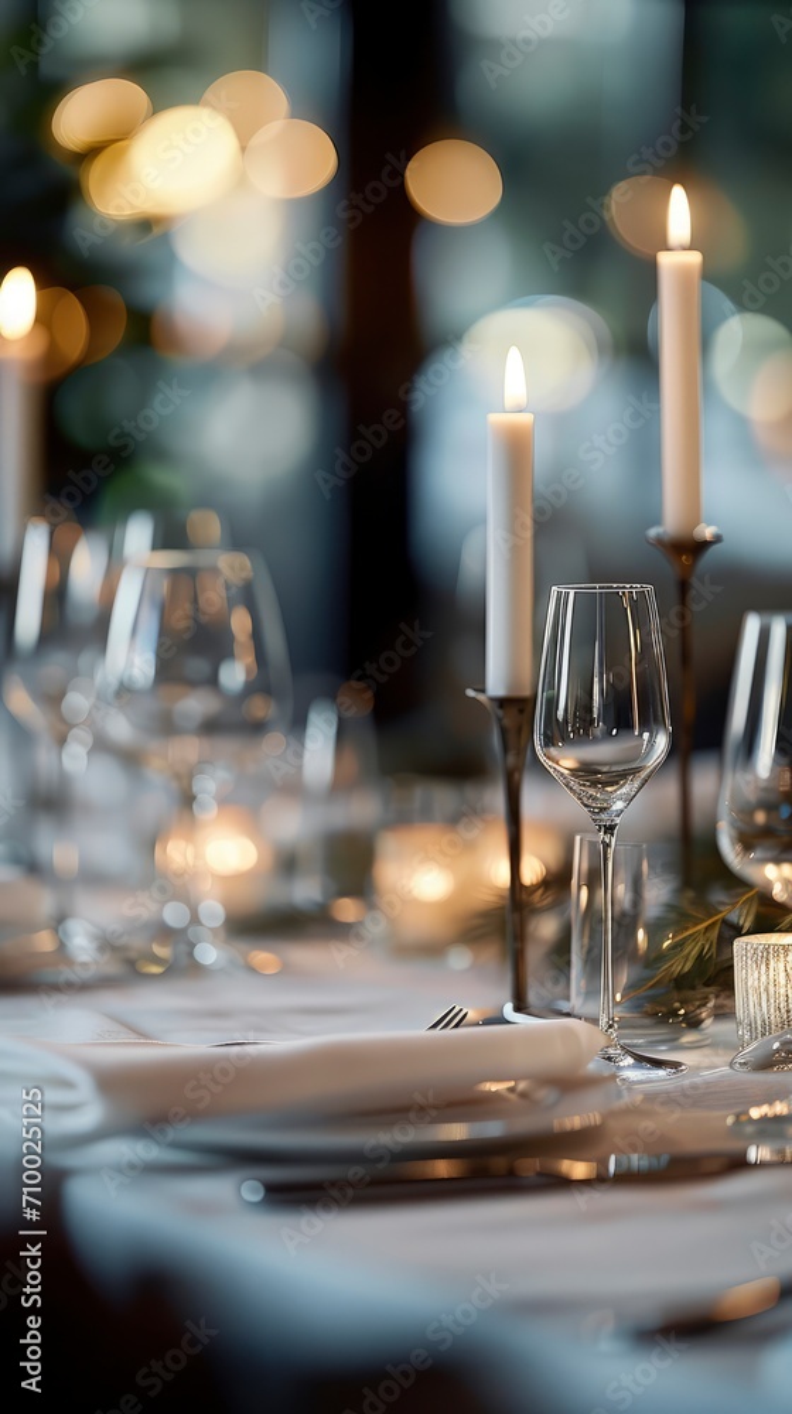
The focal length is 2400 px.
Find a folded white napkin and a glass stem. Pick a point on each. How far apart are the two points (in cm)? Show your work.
Folded white napkin: pixel (306, 1072), depth ≈ 93.0 cm
Glass stem: pixel (606, 931), depth ≈ 103.8 cm
Difference in the image plane ≈ 13.3 cm
Depth difference = 103.8 − 93.0 = 10.8 cm
Straight-line distance = √(difference in the image plane² + depth difference²) = √(13.3² + 10.8²) = 17.1 cm
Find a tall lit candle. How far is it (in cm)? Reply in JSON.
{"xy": [511, 539], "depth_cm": 112.1}
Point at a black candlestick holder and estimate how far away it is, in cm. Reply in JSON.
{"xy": [683, 576], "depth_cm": 122.6}
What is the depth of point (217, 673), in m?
1.302
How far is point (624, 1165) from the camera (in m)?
0.898
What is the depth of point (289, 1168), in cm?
89.5
